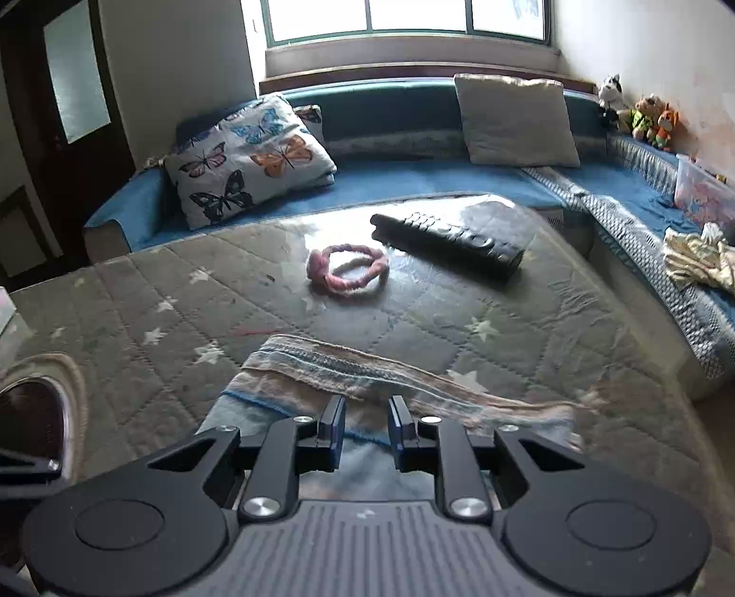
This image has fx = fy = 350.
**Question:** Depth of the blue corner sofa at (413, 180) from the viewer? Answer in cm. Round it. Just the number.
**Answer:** 136

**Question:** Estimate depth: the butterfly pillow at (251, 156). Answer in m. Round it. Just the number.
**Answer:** 1.24

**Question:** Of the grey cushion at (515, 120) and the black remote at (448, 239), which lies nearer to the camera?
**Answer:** black remote

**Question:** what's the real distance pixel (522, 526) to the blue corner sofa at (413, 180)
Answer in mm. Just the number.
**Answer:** 1418

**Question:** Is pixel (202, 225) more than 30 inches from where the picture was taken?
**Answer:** Yes

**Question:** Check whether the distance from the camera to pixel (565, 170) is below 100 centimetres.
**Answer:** No

